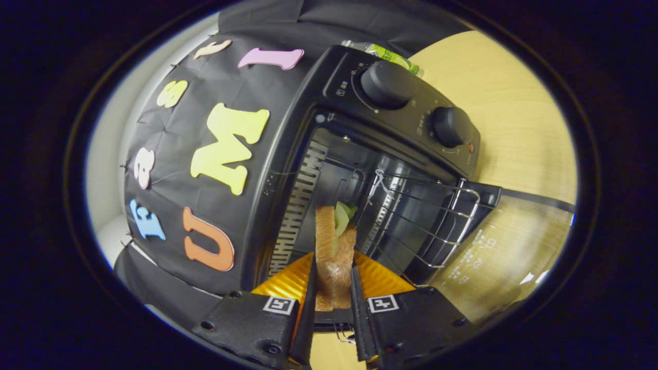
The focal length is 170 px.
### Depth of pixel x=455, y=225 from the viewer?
12.2 cm

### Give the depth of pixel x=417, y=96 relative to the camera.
8.6 cm

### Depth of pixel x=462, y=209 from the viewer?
11.8 cm

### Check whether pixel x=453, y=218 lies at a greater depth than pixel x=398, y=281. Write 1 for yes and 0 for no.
1

